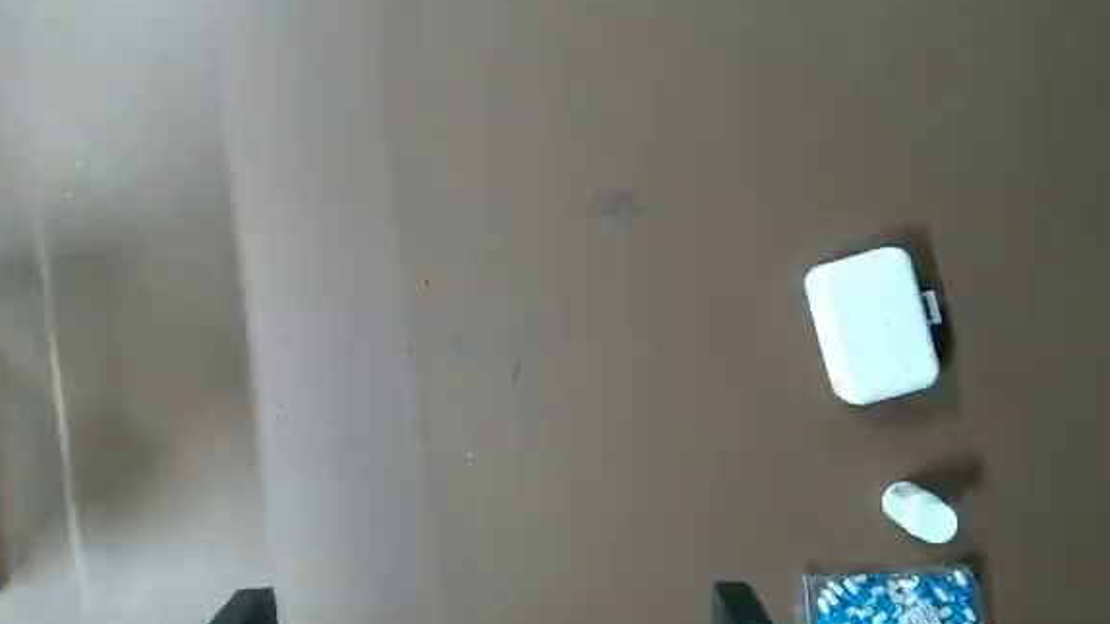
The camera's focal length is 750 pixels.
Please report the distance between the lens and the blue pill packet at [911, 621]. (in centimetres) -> 57.5
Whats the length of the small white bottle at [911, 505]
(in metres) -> 0.061
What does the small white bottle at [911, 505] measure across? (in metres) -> 0.034
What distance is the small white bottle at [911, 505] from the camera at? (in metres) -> 0.544
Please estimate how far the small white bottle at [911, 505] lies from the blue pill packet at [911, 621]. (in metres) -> 0.103
